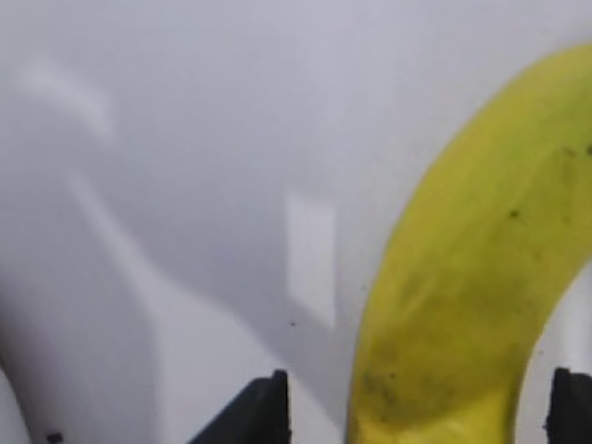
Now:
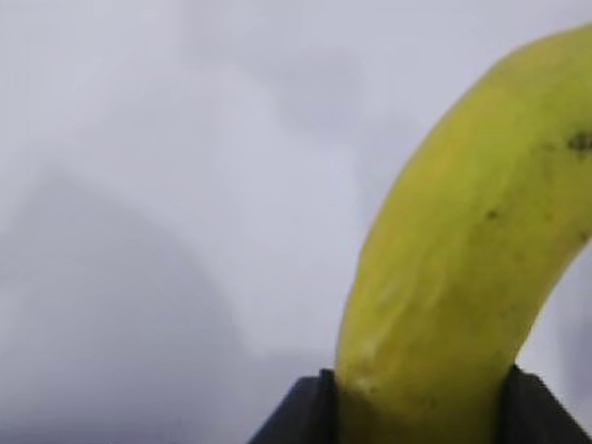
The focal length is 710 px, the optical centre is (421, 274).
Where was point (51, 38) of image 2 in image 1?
out of view
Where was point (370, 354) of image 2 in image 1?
moved
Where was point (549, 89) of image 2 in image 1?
moved
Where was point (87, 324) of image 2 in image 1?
out of view
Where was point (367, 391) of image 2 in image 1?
moved
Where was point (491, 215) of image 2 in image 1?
moved
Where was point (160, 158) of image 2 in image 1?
out of view
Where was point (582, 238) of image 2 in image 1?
moved
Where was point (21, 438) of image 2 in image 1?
out of view
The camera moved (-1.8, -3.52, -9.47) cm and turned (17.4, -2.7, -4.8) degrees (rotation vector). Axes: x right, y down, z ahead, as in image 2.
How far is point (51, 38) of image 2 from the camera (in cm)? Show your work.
In image 1: out of view, so can't triangulate
Depth by eye ≈ 30.0 cm
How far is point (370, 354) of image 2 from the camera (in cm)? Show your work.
In image 1: it moved, so can't triangulate
Depth by eye ≈ 10.6 cm
